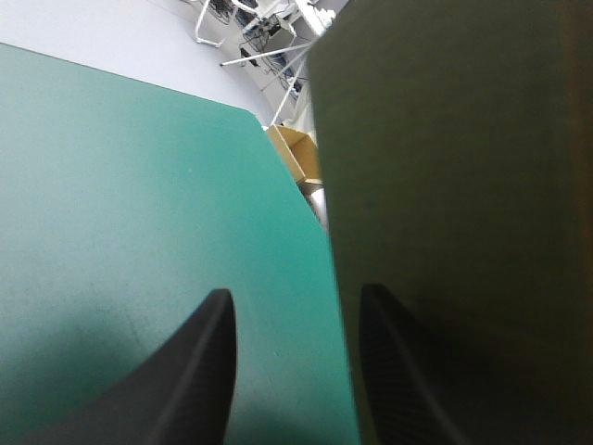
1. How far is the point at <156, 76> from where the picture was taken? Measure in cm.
228.4
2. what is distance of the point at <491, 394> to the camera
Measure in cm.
7.0
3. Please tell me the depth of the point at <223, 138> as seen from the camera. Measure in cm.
46.8
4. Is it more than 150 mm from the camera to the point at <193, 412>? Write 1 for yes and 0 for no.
0
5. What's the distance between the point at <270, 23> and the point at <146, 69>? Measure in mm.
1925
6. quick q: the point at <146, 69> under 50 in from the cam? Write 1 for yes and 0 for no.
0
